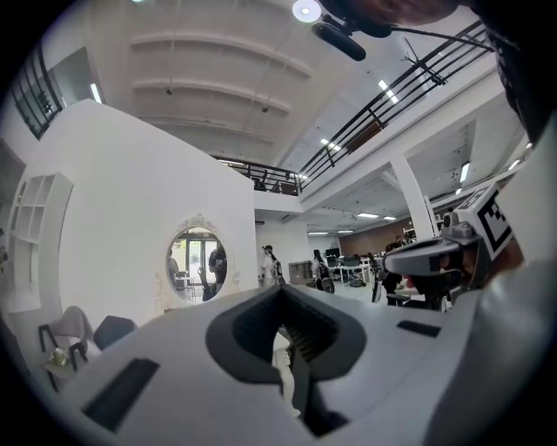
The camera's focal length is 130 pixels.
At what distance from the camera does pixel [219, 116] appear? Approximately 376.8 cm
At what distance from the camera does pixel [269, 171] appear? Approximately 370.0 cm
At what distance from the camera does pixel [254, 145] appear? Approximately 528.5 cm
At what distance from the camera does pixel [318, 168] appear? Approximately 336.2 cm
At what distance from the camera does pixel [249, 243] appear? Approximately 112.4 cm
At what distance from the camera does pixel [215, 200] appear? Approximately 105.6 cm
